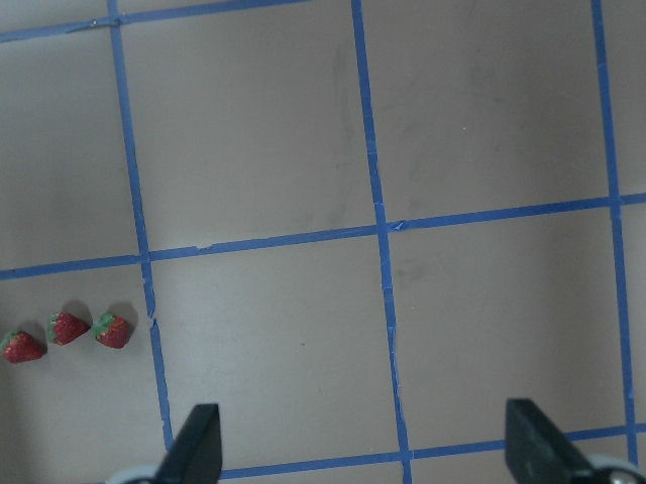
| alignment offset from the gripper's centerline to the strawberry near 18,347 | 31.7 cm to the left and 7.6 cm down |
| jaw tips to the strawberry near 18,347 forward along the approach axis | 29.0 cm |
